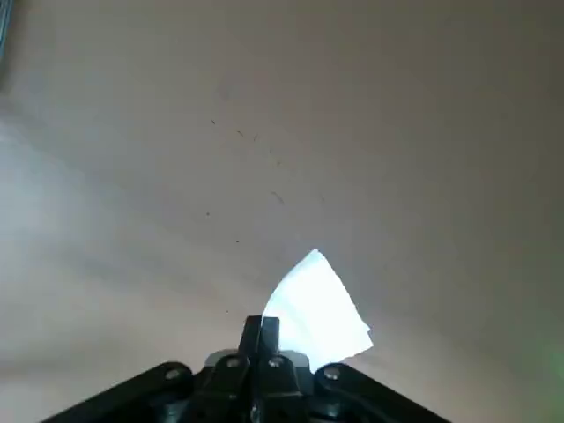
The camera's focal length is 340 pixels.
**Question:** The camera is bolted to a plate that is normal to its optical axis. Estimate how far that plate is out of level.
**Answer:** Around 18°

